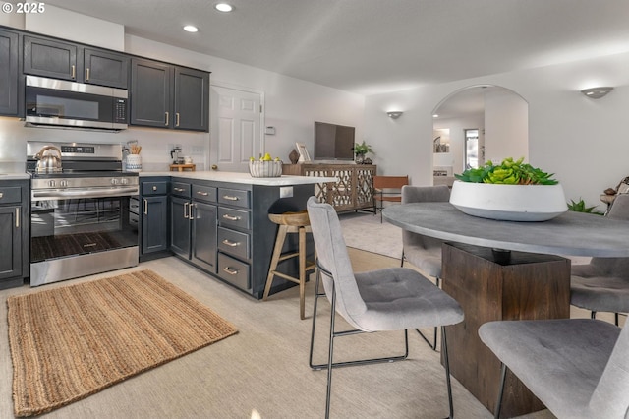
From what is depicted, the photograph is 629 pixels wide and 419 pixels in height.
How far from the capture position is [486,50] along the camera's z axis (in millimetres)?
4668

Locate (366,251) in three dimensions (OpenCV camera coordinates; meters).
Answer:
(0.62, 0.50, 4.12)

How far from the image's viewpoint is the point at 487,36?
416 centimetres

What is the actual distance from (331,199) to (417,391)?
4812 mm

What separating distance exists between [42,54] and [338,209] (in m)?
4.56

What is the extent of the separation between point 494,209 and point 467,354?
2.32 ft

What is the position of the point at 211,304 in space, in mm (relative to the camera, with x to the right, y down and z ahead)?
(-766, 708, 2568)

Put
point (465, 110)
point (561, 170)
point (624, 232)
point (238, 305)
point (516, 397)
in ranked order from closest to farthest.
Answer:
point (624, 232), point (516, 397), point (238, 305), point (561, 170), point (465, 110)

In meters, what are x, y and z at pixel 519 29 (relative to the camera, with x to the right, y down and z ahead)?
(2.34, -2.06, 3.93)

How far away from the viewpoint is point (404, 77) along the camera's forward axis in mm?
6125

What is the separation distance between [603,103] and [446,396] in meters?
5.46

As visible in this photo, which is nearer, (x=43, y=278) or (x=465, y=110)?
(x=43, y=278)

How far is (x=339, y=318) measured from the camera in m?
2.33

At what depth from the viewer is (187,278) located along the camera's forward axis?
3135 millimetres

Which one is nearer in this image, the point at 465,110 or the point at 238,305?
the point at 238,305

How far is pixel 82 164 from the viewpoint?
11.7 ft

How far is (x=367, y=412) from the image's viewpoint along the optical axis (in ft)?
4.73

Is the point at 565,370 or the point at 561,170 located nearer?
the point at 565,370

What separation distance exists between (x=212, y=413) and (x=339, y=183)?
528 cm

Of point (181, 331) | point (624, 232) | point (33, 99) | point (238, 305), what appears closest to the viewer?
point (624, 232)

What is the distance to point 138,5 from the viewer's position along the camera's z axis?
3.33 m

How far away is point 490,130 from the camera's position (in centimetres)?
740

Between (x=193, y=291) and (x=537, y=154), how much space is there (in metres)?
5.61
